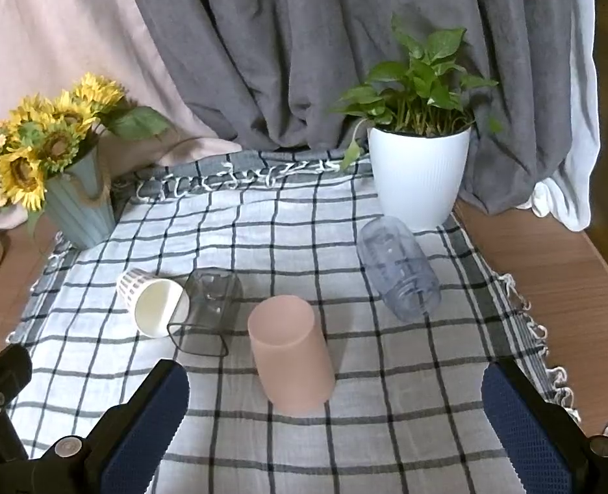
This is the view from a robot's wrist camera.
Query: In this picture, how far from the camera is the checked cloth near (329, 457)? Answer in a sentence.
Result: It's roughly 325 millimeters from the lens.
Query: Find the distance between the pink cup near (290, 354) and the camera. Tell me briefly.
Result: Estimated at 312 millimeters.
Query: distance the checked cloth near (329, 457) and the pink cup near (290, 354)
Tell me briefly.
Result: Close to 110 millimeters.
Query: Would you say the surface at (69, 342) lies more than 300 millimeters from where the camera is? Reply YES or NO.
Result: YES.
